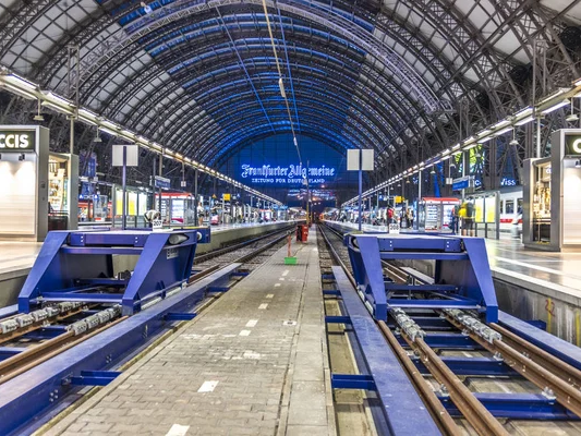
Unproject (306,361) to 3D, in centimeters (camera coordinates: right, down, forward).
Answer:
(16, 142, 435)

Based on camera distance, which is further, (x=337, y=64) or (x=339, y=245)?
(x=337, y=64)

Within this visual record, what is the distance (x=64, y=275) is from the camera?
23.0 feet

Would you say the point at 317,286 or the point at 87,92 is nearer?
the point at 317,286

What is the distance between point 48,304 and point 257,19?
99.4ft

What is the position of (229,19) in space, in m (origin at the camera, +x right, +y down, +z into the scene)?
(-4.57, -14.88, 32.89)

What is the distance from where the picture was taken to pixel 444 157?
25.9 metres

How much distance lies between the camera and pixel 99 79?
106 feet

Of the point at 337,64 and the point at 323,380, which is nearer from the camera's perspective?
the point at 323,380

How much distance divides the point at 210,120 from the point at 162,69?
19.5m

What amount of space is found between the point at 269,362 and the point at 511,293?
16.7 ft

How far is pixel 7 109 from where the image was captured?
91.2 ft

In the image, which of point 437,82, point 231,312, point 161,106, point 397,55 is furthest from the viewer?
point 161,106

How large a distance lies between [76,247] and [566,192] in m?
13.0

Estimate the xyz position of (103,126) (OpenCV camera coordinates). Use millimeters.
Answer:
(-7327, -3557, 17160)

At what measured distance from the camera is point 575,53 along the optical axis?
21223 mm

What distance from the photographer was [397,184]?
5727cm

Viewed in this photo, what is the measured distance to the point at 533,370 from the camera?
432cm

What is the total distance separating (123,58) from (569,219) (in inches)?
1181

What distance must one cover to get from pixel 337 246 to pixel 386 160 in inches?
1272

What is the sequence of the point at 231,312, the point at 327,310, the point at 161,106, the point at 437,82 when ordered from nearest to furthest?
the point at 231,312, the point at 327,310, the point at 437,82, the point at 161,106

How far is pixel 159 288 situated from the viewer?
23.5 feet

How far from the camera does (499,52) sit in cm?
2634
